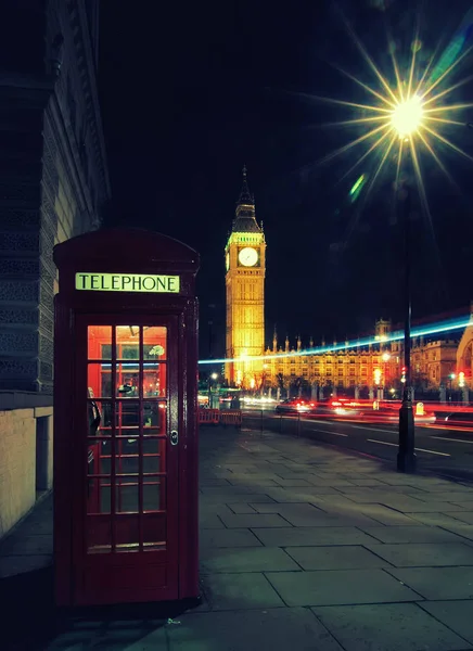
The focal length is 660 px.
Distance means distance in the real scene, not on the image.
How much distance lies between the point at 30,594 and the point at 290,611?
7.24ft

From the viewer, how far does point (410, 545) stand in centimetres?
721

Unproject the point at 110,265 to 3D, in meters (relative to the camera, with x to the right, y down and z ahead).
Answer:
(-1.04, -0.49, 5.42)

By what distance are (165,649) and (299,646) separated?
2.92 feet

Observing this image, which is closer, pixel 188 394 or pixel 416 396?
pixel 188 394

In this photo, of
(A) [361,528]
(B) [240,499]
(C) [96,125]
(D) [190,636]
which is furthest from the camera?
(C) [96,125]

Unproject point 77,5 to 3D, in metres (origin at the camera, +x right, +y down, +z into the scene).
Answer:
(-3.26, -6.56, 13.56)

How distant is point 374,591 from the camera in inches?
219

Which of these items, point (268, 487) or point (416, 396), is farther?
point (416, 396)

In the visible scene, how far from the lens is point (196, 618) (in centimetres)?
496

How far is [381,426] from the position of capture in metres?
30.7

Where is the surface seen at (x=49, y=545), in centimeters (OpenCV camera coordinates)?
(-207, 242, 729)

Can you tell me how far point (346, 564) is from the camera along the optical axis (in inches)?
251

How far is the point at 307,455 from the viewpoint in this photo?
17.2m

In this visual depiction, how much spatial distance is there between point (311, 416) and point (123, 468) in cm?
3728

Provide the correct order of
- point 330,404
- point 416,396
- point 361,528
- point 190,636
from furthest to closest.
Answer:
point 416,396 > point 330,404 > point 361,528 > point 190,636

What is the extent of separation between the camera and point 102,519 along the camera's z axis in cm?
527

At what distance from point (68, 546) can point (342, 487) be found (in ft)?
23.2

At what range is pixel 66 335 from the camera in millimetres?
5246

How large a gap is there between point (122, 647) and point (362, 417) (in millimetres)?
36080

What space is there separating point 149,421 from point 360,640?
2.25 meters

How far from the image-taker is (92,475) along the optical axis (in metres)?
5.25

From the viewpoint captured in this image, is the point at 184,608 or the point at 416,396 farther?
the point at 416,396
